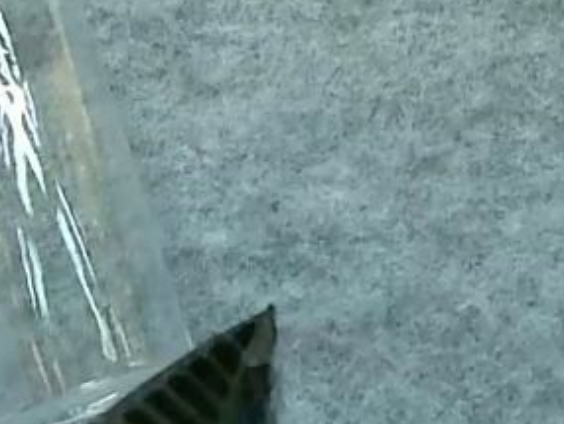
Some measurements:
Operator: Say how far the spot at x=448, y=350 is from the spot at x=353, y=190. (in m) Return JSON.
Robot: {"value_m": 0.039}
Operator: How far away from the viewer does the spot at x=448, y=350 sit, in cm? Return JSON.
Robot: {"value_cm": 18.0}
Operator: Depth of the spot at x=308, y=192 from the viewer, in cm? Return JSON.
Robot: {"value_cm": 19.1}
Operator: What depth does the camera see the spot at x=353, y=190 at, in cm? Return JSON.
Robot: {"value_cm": 19.0}
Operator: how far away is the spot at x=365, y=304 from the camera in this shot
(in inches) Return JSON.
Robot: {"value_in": 7.3}
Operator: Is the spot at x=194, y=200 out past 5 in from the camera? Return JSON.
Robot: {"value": true}
